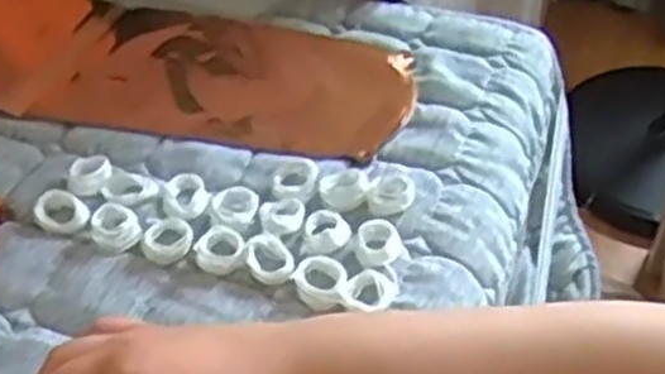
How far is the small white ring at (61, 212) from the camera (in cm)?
56.8
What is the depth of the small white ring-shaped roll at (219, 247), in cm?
55.2
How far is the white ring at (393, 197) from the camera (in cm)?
58.2
